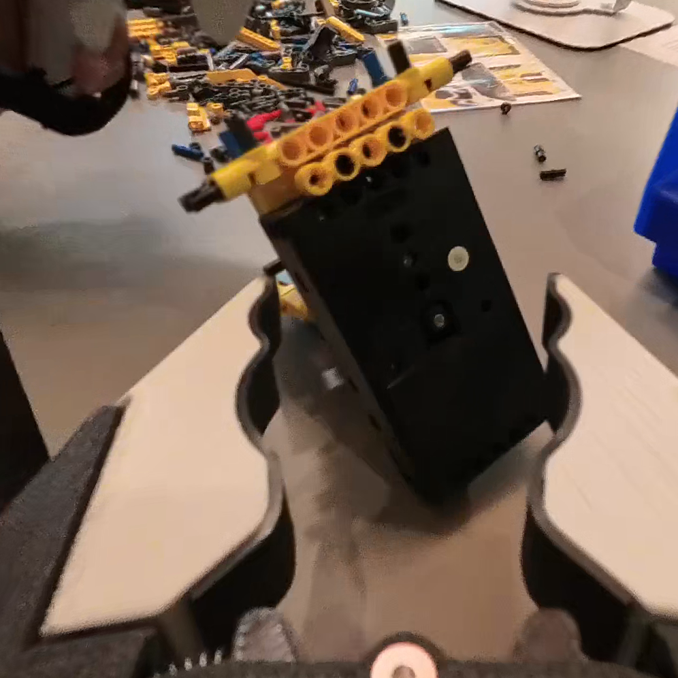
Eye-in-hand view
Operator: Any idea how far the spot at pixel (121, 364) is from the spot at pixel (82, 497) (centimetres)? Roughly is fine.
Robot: 18 centimetres.
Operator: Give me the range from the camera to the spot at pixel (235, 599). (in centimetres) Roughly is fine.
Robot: 7 centimetres.
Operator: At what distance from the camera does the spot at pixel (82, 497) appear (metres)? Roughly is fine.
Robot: 0.08 metres.
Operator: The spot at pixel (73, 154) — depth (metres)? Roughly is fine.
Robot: 0.38 metres.
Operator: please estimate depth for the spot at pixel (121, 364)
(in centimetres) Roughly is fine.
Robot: 25 centimetres.
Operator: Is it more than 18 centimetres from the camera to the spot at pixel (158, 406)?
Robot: No.
